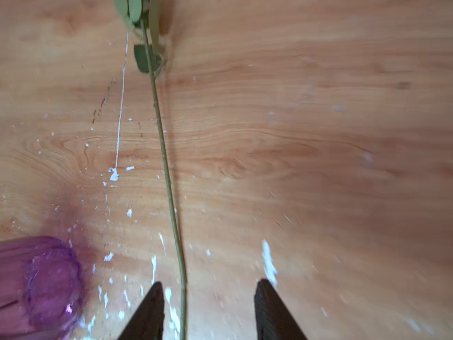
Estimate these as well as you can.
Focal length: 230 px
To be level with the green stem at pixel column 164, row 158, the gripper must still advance 13.5 cm.
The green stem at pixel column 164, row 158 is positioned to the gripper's left.
